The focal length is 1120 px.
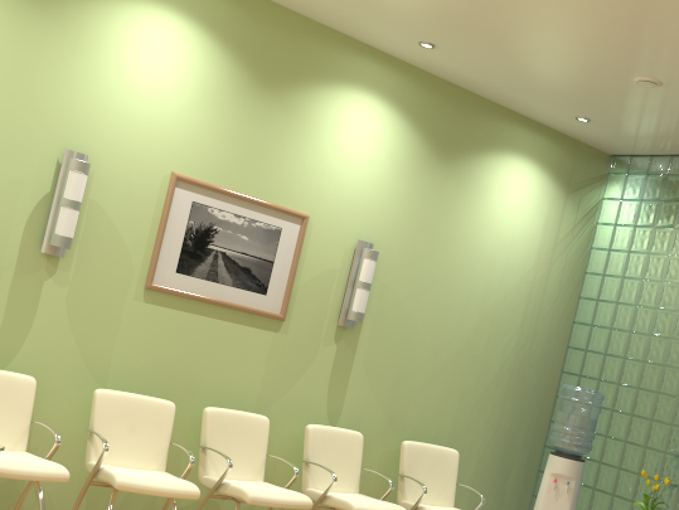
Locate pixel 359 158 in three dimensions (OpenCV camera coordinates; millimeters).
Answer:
(134, -631, 7382)

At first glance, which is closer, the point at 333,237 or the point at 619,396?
the point at 333,237

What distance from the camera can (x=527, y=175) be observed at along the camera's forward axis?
8.29 metres

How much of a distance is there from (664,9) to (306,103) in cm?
246

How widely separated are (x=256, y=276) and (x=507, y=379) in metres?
2.38

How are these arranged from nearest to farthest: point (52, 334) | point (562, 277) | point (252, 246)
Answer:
point (52, 334)
point (252, 246)
point (562, 277)

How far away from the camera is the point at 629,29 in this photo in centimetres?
581

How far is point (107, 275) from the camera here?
641cm

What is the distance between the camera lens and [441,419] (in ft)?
26.2

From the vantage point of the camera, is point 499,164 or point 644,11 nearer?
point 644,11

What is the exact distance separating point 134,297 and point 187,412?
0.80m

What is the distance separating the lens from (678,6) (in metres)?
5.33

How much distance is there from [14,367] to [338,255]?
223 centimetres

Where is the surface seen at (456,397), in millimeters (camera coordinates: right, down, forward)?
(854, 1036, 8061)

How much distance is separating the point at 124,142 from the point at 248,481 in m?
2.15

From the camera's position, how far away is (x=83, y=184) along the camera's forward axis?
20.2 feet

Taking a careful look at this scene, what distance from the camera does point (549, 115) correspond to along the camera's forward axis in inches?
316

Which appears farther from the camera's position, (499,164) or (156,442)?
(499,164)

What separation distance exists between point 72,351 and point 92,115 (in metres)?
1.32

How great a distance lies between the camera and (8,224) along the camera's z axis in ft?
19.9

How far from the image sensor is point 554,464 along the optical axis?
755 centimetres

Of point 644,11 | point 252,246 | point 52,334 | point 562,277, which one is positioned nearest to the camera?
point 644,11

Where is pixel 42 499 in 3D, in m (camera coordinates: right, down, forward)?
(-1.51, 1.24, 5.65)
